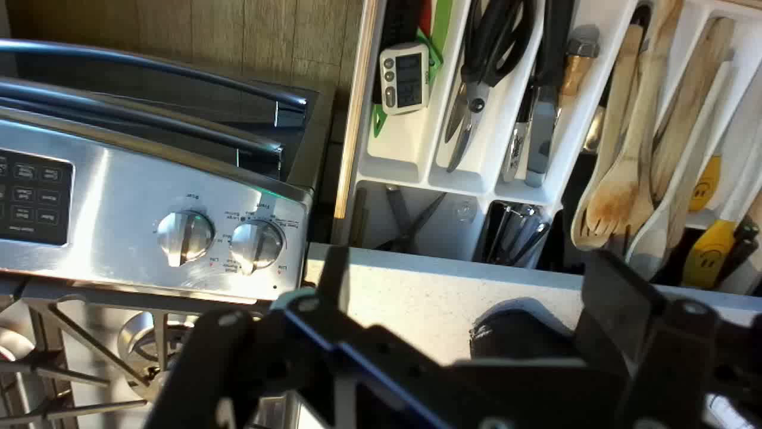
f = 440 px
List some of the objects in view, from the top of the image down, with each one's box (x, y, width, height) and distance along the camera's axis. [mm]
- black handled scissors: [445, 0, 90, 172]; 505 mm
- white drawer organizer: [334, 0, 428, 260]; 585 mm
- wooden spoon: [586, 0, 98, 235]; 565 mm
- black object: [533, 0, 41, 88]; 518 mm
- wooden spoon: [651, 18, 84, 184]; 539 mm
- wooden spoon: [571, 24, 73, 226]; 526 mm
- wooden handled tool: [559, 25, 40, 83]; 513 mm
- stainless steel stove: [0, 39, 333, 389]; 423 mm
- white digital timer: [379, 42, 50, 73]; 512 mm
- black object: [0, 150, 73, 95]; 411 mm

